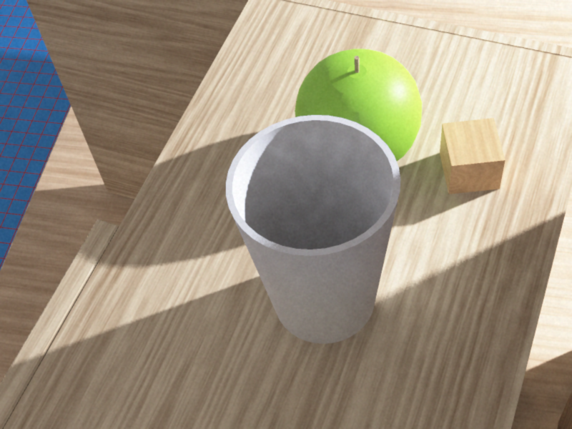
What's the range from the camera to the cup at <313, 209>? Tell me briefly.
Approximately 44.5 cm.
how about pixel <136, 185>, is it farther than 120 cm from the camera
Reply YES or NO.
NO.
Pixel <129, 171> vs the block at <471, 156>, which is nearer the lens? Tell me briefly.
The block at <471, 156> is nearer.
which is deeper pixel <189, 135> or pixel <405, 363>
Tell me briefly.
It's pixel <189, 135>.
